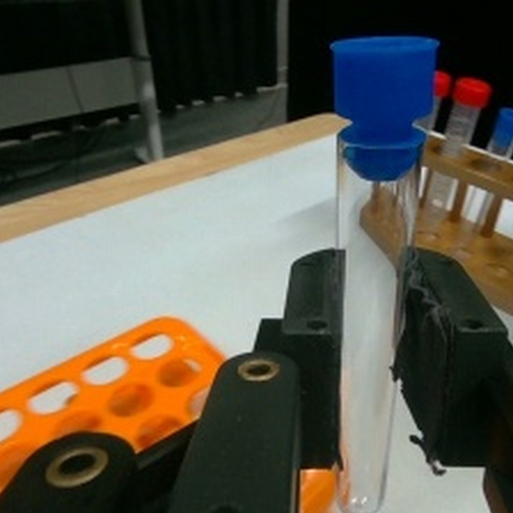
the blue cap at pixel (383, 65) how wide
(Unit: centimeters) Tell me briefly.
Somewhere near 1.3 centimetres.
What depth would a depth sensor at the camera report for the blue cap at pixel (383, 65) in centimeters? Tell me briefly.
About 6.1 centimetres from the camera.
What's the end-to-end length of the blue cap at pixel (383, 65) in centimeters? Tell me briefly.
Best guess, 1.8 centimetres.
